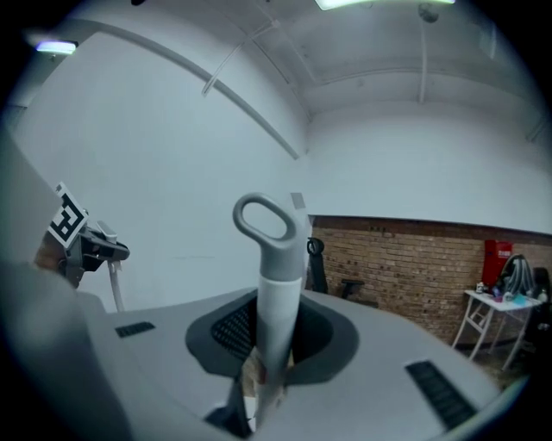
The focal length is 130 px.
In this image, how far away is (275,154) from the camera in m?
1.283

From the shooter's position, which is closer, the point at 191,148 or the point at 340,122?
the point at 191,148

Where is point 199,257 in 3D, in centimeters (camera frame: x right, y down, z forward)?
(-48.2, 23.9, 73.2)

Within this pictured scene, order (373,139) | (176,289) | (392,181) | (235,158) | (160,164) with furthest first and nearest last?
(373,139), (392,181), (235,158), (176,289), (160,164)

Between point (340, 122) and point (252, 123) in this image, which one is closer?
point (252, 123)

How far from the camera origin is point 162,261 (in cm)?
55.0

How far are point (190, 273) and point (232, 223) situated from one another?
44.0 cm

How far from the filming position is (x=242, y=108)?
0.870 metres

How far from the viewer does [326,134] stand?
155.9 centimetres

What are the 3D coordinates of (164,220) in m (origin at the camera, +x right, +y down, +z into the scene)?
(-0.590, 0.000, 0.561)

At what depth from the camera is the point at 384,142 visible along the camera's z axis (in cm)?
112.9

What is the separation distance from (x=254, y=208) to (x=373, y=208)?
1188 millimetres

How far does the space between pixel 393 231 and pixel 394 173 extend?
0.618 m

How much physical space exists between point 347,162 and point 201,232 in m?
1.632

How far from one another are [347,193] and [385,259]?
0.845 meters

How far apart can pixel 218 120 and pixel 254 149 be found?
38.6 centimetres

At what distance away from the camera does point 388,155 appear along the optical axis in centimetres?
109.9

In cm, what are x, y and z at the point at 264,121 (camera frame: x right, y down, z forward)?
(-11.3, -90.6, 103.2)

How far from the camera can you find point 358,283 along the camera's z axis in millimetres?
1179

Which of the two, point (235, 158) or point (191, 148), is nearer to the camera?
point (191, 148)

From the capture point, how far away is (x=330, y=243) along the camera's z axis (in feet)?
5.001

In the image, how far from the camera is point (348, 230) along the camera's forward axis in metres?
1.421

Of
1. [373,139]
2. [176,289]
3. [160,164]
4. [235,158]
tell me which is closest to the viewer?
[160,164]
